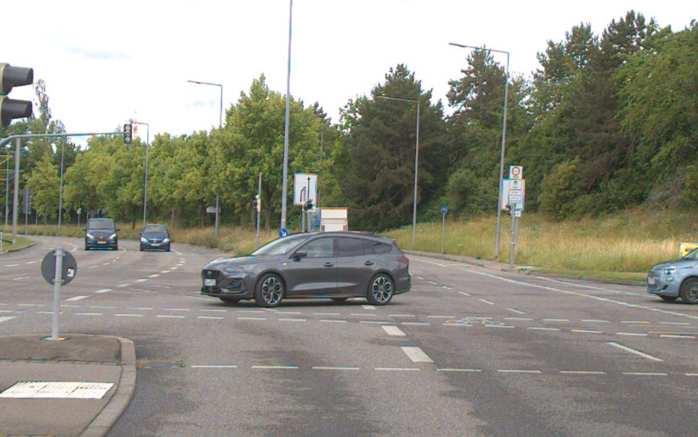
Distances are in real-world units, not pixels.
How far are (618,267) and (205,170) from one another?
140 ft

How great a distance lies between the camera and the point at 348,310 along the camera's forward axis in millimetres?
19804

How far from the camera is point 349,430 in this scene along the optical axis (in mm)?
7761

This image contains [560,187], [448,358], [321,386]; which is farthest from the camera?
[560,187]

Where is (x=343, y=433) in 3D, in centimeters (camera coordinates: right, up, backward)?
(-4, -154, -766)

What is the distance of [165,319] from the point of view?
16942 millimetres

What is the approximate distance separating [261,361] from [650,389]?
432 centimetres

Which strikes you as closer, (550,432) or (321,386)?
(550,432)

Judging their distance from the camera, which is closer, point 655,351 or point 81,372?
point 81,372

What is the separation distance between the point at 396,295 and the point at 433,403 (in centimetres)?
1255

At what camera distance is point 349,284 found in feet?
69.1

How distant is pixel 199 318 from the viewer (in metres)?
17.2

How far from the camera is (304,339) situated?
14.1 m

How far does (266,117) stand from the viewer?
207ft

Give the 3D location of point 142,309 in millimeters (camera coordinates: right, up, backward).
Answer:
(-3832, -1602, -18942)

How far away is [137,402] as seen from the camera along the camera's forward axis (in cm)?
881

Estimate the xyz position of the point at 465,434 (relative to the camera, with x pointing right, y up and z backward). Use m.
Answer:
(0.88, -1.55, -7.71)

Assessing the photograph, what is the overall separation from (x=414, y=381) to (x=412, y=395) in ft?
2.71

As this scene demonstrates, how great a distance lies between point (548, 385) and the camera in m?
10.1

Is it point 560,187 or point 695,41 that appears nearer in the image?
point 695,41

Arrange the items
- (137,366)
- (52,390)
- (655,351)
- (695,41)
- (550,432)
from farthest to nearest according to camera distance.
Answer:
(695,41), (655,351), (137,366), (52,390), (550,432)

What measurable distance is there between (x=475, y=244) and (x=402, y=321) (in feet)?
160

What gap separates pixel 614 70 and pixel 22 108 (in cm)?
6467
